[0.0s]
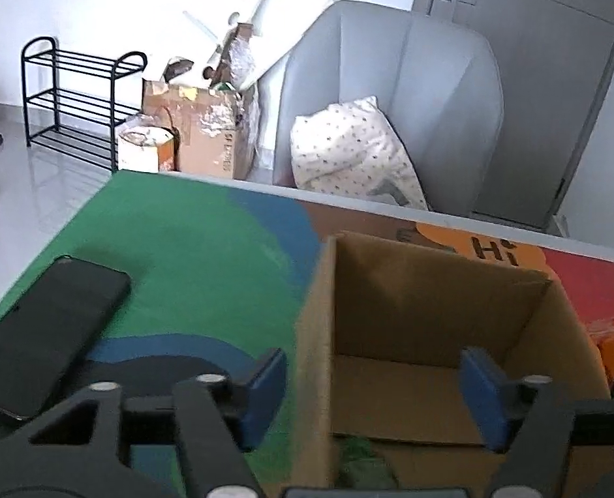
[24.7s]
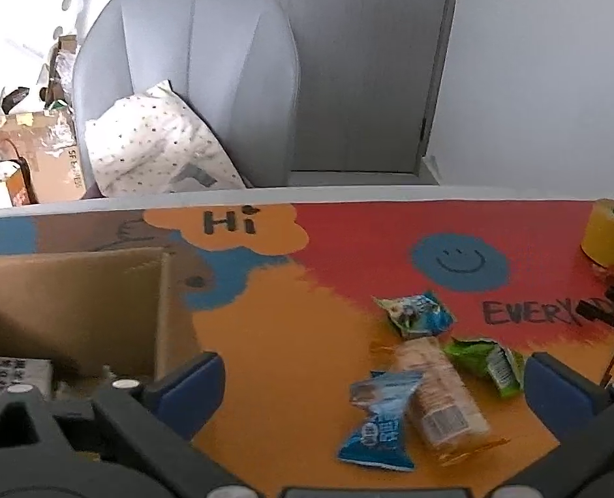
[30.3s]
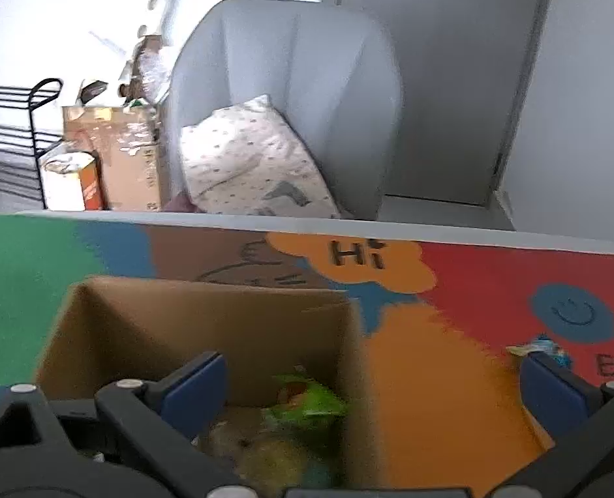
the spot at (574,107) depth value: 141.4 centimeters
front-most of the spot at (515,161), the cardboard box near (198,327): the cardboard box near (198,327)
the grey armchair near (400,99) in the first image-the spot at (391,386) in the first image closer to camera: the spot at (391,386) in the first image
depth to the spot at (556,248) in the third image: 52.1 centimeters
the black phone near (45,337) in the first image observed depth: 31.1 centimeters
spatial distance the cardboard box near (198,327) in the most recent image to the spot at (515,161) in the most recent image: 191.2 centimeters
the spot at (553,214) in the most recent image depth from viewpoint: 154.8 centimeters
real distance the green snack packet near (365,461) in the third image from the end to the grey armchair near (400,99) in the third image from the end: 92.2 centimeters
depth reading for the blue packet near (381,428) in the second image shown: 26.3 centimeters
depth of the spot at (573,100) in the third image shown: 141.7 centimeters
